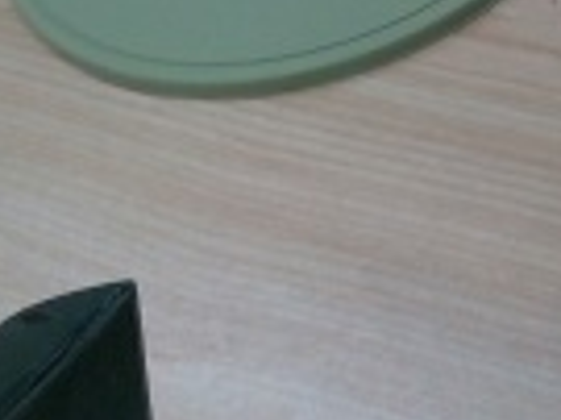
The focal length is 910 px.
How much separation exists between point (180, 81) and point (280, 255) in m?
0.053

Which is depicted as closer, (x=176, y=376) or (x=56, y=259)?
(x=176, y=376)

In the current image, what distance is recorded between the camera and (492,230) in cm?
16.9

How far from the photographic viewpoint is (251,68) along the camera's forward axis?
20.7cm

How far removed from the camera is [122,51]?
22.3cm

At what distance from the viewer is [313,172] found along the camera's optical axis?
191 mm

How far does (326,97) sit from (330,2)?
0.084 feet

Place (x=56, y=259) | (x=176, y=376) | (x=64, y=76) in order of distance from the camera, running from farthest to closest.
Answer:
(x=64, y=76), (x=56, y=259), (x=176, y=376)

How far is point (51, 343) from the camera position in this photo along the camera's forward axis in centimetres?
8.5

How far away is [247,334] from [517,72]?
0.257ft

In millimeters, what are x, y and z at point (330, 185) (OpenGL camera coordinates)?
(11, 5, -188)

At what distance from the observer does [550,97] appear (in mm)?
182

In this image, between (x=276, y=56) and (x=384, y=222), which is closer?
(x=384, y=222)

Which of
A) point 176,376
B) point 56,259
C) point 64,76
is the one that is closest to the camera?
point 176,376

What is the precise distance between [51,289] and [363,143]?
0.230 ft

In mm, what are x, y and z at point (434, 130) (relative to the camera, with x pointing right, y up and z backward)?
(32, 16, -187)

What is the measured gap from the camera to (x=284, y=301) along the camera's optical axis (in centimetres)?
17.6

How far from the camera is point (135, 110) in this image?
0.217 m

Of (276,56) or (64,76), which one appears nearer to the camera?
(276,56)

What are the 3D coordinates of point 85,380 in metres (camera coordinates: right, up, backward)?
(-0.017, -0.015, -0.085)

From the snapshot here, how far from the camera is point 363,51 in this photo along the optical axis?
200 mm

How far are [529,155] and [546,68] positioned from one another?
23 millimetres
